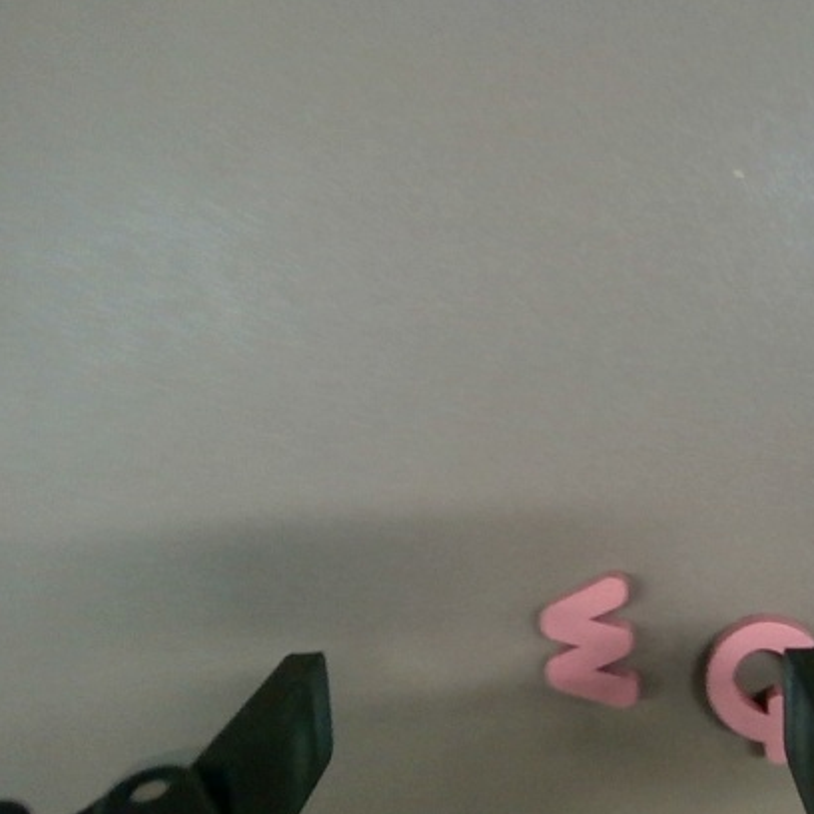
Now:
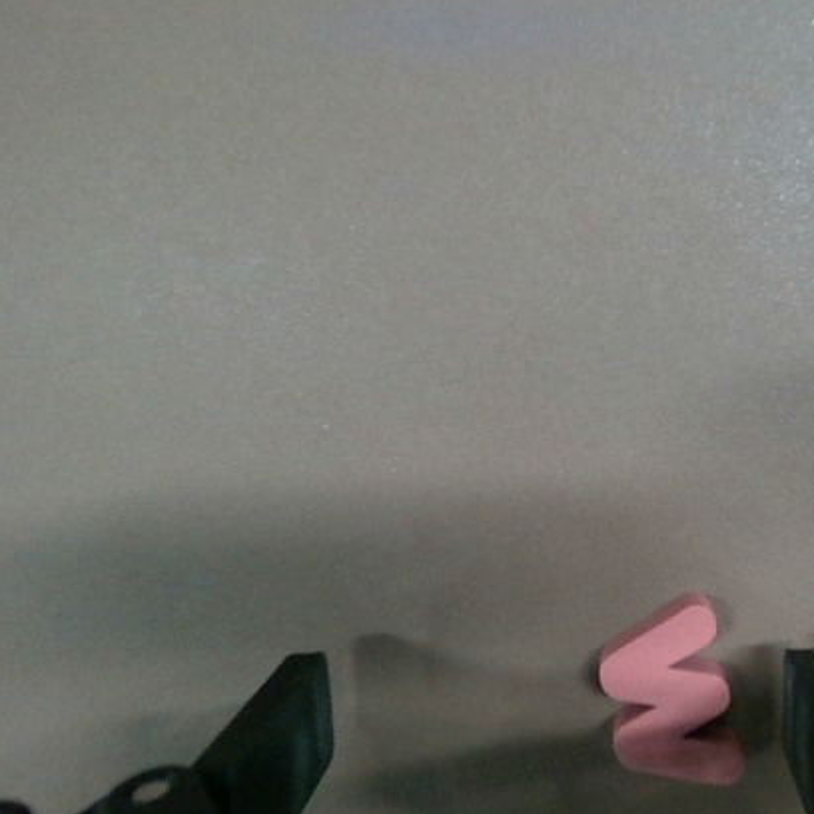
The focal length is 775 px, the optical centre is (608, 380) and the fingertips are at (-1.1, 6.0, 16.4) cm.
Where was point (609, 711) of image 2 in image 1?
[543, 649]
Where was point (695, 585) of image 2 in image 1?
[616, 564]
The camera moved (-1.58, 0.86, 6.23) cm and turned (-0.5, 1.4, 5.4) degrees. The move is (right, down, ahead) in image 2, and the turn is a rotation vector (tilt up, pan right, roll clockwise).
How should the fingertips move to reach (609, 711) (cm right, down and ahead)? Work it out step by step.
Same point in image 1: (543, 649)
Lens distortion: small
With the camera's turn undone = (543, 649) rotated by (0.5, -1.4, -5.4) degrees = (549, 648)
Parallax in y = 648 - 711 = -63 px
Pixels from centre = 648 - 380 = 268 px
Depth = (focal length × move down - pixels from centre × move ahead) / parallax = (775 × 0.86 - 268 × 6.23) / (-63) = (666.5 - 1669.64) / (-63) = -1003.14 / (-63) = 15.9 cm
Right of the camera = (x - centre x) × depth / focal length = (609 - 608) × 15.9 / 775 = 0.0 cm
Down from the camera = (y - centre y) × depth / focal length = (711 - 380) × 15.9 / 775 = 6.8 cm
From the fingertips = (right, down, depth) - fingertips = (0.0, 6.8, 15.9) - (-1.1, 6.0, 16.4) = (1.1, 0.8, -0.5) cm
If I closed now, would that point be between the fingertips? yes
